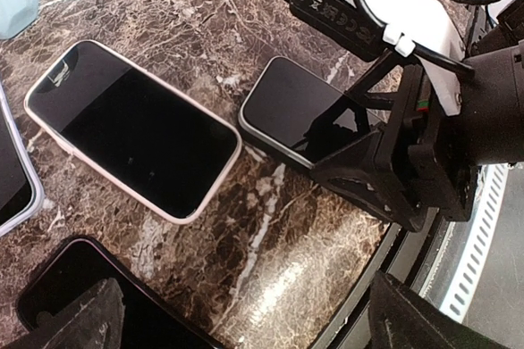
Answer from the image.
Were the phone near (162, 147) exchanged with an item placed at the very middle of the picture, in which direction, right or left, would the phone be carried?
[1] right
[2] left
Answer: 1
Looking through the wrist camera, on which side of the gripper would you find the phone: left or right?
[1] left
[2] right
Answer: 1
